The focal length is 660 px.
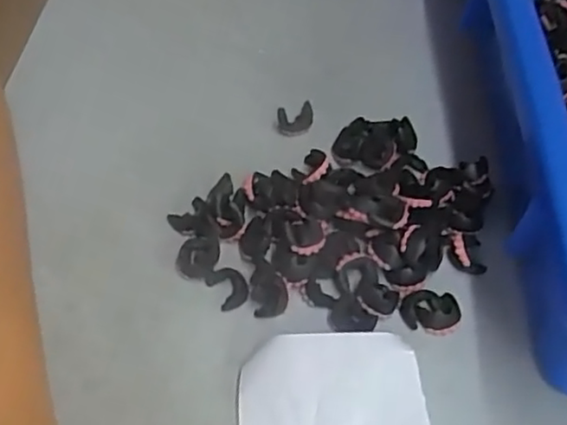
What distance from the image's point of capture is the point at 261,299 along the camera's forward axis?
0.237 metres

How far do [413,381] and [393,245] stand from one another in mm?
52

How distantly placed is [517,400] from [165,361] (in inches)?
4.74

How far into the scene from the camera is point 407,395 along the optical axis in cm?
21.1

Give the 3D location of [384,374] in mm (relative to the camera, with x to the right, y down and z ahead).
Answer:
(32, 52, 213)

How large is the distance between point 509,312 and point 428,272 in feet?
0.104

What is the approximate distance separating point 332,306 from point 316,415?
42mm

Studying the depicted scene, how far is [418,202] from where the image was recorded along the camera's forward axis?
254mm

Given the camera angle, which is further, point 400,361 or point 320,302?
point 320,302

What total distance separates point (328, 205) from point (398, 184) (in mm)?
32

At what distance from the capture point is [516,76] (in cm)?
27.5

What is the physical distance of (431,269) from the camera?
9.76 inches

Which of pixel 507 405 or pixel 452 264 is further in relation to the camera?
pixel 452 264

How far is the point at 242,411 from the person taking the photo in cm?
21.3

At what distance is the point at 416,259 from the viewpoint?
23.9 centimetres

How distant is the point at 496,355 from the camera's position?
0.775ft

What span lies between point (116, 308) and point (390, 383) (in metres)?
0.099

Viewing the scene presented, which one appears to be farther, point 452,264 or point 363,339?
point 452,264

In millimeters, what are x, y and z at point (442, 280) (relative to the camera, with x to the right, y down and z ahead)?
(59, 25, 249)

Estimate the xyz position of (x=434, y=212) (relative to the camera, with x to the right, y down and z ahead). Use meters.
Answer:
(0.057, 0.000, 0.253)

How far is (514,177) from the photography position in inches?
10.59
